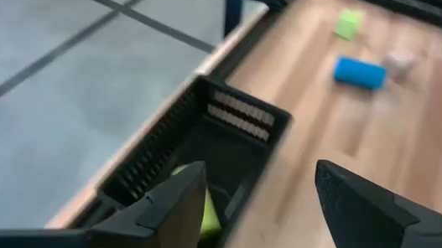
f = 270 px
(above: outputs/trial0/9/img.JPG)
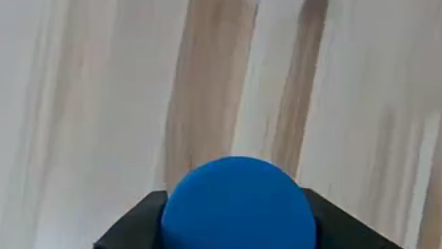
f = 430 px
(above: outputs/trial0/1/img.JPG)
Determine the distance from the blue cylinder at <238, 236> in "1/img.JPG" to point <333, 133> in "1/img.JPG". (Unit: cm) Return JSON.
{"answer_cm": 21.3}

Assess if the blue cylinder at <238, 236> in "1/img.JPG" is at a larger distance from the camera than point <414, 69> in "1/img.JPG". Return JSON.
{"answer": false}

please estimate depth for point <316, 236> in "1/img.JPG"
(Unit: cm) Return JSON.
{"answer_cm": 8.2}

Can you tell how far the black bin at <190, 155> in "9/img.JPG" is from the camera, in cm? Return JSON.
{"answer_cm": 30.0}

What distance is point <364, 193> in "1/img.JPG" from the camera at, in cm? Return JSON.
{"answer_cm": 28.5}

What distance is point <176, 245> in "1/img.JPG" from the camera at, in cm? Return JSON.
{"answer_cm": 8.4}

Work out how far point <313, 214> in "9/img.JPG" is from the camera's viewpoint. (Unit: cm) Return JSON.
{"answer_cm": 26.4}

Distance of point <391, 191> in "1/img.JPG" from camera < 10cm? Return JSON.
{"answer": false}

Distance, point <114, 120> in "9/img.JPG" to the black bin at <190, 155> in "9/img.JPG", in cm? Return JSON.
{"answer_cm": 119.7}

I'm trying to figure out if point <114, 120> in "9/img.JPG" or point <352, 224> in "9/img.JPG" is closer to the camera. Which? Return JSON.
{"answer": "point <352, 224> in \"9/img.JPG\""}

